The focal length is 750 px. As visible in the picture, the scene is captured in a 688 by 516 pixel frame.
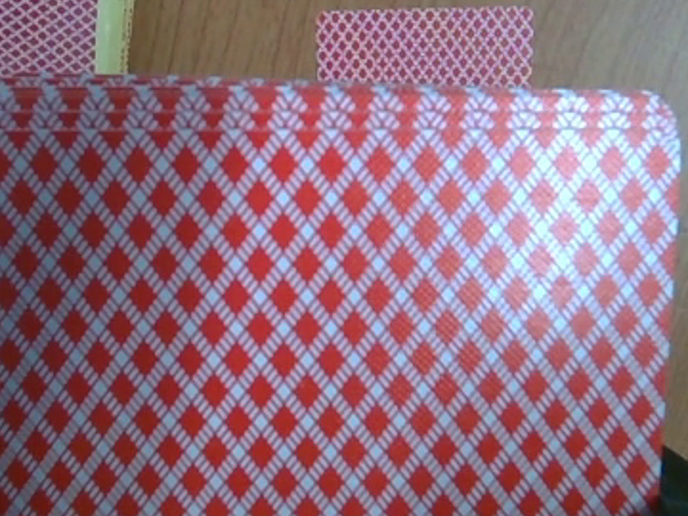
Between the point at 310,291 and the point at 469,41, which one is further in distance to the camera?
the point at 469,41

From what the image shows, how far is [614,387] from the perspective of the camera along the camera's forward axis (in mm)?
67

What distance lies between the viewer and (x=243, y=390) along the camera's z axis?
6.3 cm

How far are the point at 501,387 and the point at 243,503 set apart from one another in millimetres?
25

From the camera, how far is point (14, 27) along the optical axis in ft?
0.651

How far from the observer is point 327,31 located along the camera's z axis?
0.706ft

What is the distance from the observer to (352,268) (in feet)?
0.204

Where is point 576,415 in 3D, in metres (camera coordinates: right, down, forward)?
(0.020, 0.013, 0.067)

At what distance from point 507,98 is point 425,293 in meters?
0.017

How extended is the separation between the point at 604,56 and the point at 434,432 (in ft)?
0.589

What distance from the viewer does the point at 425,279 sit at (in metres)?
0.063

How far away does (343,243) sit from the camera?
0.062 metres

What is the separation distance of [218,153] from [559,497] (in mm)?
42

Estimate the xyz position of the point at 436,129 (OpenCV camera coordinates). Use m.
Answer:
(0.008, -0.011, 0.061)

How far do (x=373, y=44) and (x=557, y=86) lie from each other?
55 millimetres

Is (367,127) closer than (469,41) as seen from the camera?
Yes

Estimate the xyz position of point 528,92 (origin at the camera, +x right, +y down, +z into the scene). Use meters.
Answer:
(0.015, -0.014, 0.061)

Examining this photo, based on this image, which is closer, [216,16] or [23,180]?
[23,180]

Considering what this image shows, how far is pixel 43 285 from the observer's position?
6.0 cm

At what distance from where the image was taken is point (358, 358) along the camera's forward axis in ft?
0.209
